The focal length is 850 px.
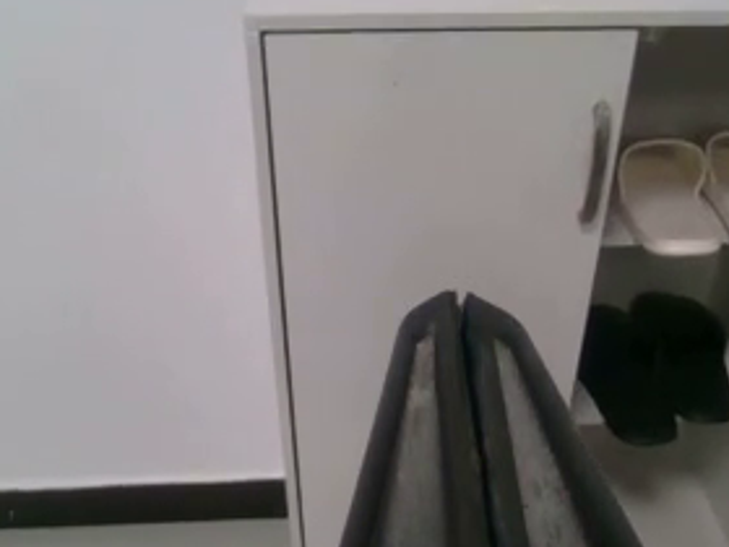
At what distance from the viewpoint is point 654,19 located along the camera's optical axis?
1.803 ft

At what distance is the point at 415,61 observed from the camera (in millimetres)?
558

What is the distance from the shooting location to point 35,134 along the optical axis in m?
0.862

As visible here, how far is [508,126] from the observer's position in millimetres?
587

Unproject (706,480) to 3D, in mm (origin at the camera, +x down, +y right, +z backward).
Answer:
(251, 415, -1007)

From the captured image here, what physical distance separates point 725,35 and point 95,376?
0.778 m

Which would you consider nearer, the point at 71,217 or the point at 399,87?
the point at 399,87

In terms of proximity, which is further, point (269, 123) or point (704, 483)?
point (704, 483)

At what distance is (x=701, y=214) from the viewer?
28.56 inches

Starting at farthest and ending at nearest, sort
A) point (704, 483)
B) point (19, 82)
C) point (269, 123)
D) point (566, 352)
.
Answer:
point (704, 483) > point (19, 82) > point (566, 352) > point (269, 123)

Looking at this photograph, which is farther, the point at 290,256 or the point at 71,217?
the point at 71,217

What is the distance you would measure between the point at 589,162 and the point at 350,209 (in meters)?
0.171

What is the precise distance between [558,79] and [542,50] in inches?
0.88

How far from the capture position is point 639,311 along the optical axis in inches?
37.34

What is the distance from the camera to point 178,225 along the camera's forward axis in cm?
92.1

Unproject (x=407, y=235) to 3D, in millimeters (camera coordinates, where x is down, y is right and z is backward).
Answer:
(-26, 30, -623)

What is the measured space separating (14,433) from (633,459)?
30.39 inches

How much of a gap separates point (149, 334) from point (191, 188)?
0.195m

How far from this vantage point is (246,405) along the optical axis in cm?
105.5

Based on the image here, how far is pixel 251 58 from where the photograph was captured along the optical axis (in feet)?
1.759

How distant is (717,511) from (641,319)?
0.259m

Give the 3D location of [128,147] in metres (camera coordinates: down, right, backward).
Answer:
(-0.123, -0.234, -0.874)

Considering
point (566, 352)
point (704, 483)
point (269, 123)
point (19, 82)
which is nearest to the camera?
point (269, 123)
